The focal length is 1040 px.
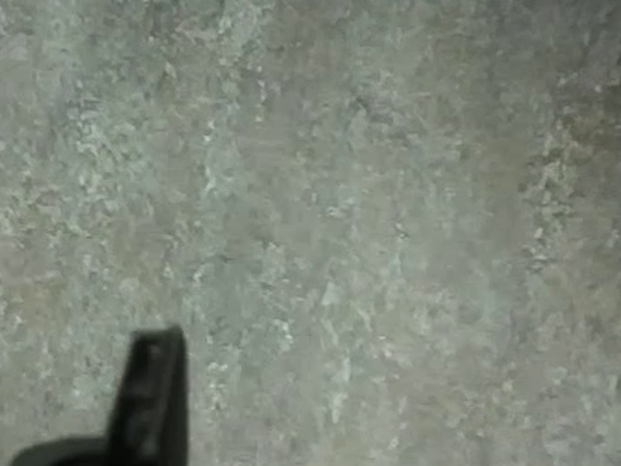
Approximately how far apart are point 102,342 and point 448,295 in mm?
367

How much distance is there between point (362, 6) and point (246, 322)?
0.34m

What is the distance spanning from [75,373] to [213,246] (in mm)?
212

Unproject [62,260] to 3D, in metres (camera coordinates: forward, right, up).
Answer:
(1.085, -0.263, -0.029)

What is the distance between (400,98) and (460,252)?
0.534 feet

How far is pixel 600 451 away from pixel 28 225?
0.63 metres

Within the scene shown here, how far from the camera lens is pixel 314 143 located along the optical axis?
1029 mm

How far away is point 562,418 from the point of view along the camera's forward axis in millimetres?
1046

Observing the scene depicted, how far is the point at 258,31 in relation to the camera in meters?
1.02

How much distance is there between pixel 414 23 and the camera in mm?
996

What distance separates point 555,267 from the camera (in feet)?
3.35

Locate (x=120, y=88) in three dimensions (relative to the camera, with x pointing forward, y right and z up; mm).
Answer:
(1044, -193, 147)

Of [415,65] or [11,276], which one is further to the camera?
[11,276]

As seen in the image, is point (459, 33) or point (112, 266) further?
point (112, 266)

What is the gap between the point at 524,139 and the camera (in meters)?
1.00

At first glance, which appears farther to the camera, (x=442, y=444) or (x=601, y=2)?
(x=442, y=444)

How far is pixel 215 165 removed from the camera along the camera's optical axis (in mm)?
1046

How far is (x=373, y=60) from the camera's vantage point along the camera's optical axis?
1.01 meters

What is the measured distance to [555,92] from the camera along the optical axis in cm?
99.2

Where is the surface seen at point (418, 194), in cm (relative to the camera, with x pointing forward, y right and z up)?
(102.5, 10.5, 3.8)

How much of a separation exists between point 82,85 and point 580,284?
53.5 cm
